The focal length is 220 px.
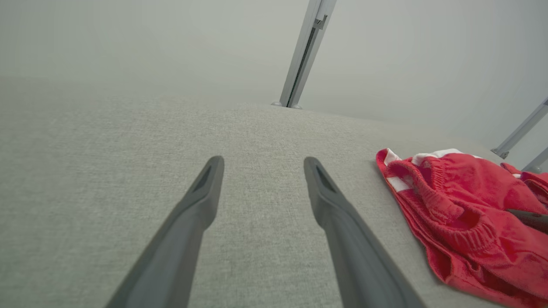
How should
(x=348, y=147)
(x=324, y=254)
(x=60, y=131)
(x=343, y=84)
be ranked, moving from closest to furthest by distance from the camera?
(x=324, y=254) → (x=60, y=131) → (x=348, y=147) → (x=343, y=84)

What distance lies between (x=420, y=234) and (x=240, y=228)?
0.531ft

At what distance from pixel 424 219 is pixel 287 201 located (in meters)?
0.127

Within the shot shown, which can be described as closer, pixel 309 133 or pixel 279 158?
pixel 279 158

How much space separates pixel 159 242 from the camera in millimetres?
62

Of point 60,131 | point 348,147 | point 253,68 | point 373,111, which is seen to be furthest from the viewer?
point 373,111

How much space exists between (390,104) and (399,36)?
23.1cm

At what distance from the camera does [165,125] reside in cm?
23.8

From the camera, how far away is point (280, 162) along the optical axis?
0.232 metres

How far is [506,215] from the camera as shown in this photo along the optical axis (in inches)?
7.84

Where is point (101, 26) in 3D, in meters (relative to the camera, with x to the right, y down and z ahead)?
(-0.405, -0.299, 0.468)

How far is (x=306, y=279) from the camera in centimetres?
14.4

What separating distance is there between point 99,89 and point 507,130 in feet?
5.112

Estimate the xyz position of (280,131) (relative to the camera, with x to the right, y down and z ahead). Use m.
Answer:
(0.008, -0.030, 0.286)

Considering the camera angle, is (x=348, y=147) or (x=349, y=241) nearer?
(x=349, y=241)

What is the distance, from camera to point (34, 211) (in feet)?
0.431

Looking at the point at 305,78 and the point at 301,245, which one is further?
the point at 305,78

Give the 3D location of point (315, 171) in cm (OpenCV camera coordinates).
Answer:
(1.8, 0.8, 9.5)

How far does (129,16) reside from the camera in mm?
467

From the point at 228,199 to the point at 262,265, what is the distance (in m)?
0.057

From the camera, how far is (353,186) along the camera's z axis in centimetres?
22.9

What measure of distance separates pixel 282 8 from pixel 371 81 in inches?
14.36

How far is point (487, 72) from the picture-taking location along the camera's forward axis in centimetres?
75.0
